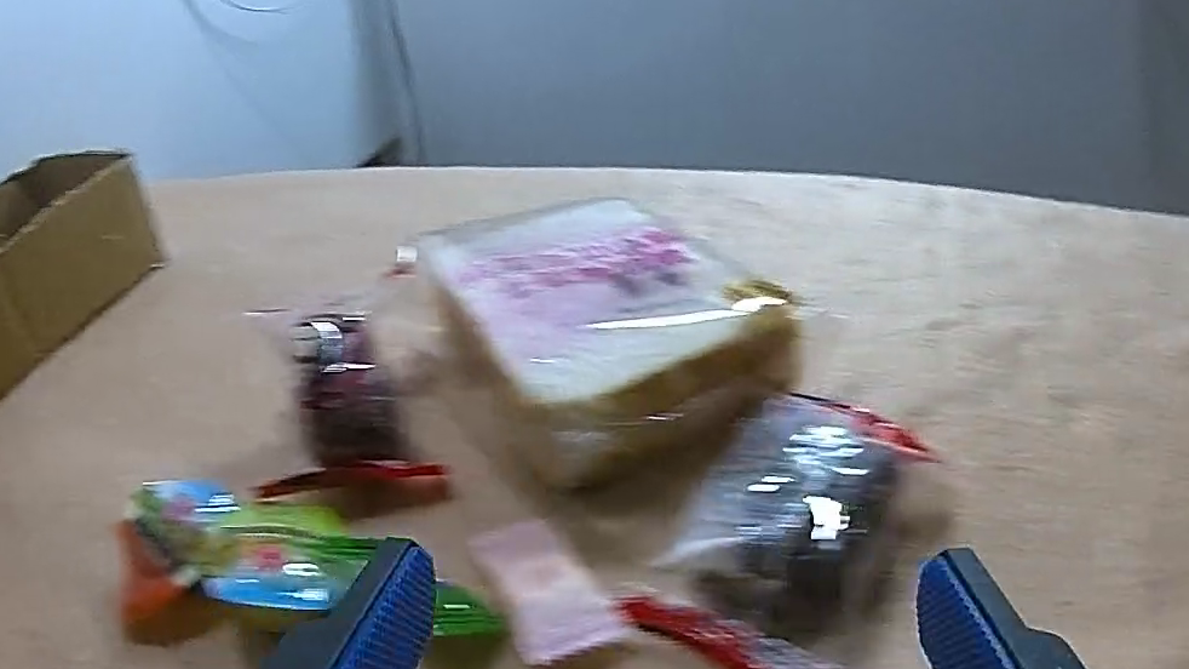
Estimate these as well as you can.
- If the picture were rotated 90 degrees clockwise, would the dark packet at (786,525) appear above or below the pink sachet at (545,590)?
- Below
- If the image were flipped horizontally, which would be further left, the dark packet at (786,525) or the pink sachet at (545,590)?
- The dark packet
- Taking the top-left corner as the origin, which would have the maximum y pixel coordinate, the loaf or the pink sachet at (545,590)?
- The pink sachet
- Going from the bottom of the image toward the top, which do you get to later: the dark packet at (786,525) or the loaf?
- The loaf
